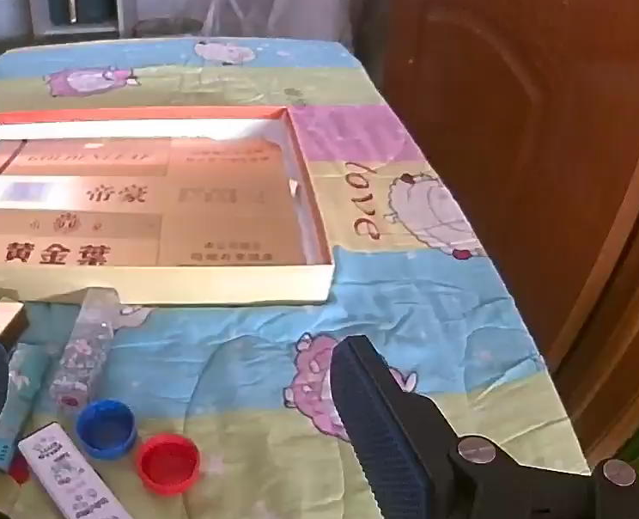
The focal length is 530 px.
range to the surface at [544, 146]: 692 millimetres
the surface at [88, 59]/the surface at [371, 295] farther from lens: the surface at [88, 59]
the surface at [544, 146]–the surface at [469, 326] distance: 453 millimetres
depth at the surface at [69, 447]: 225 millimetres
